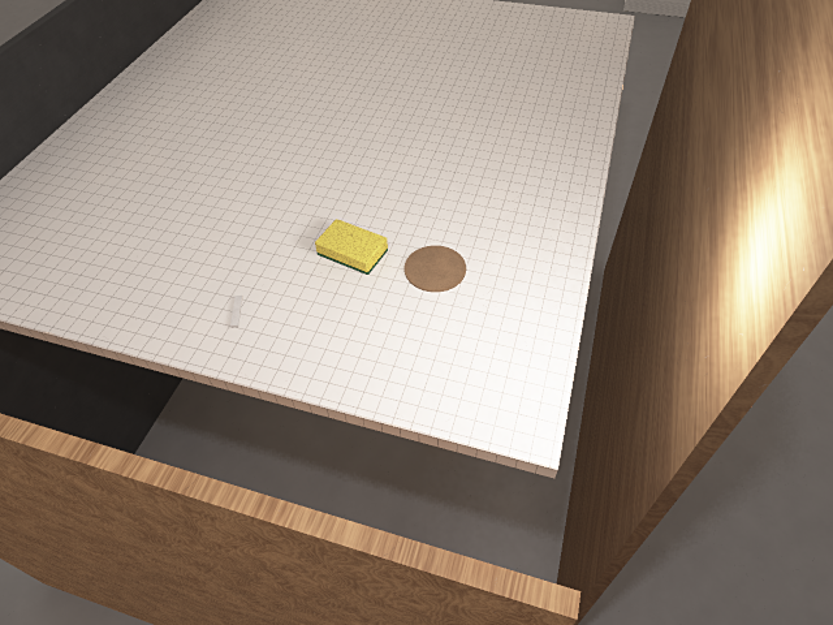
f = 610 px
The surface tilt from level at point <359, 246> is 0°.
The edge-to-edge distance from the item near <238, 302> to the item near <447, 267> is 26.4 centimeters.
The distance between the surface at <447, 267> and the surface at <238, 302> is 33.9 centimeters.
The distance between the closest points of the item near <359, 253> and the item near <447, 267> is 3.9 centimeters.
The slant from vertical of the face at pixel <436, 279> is 90°.
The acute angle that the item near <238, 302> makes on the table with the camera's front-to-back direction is 2°.
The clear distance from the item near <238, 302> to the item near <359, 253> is 14.4 centimeters.
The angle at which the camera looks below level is 51°.
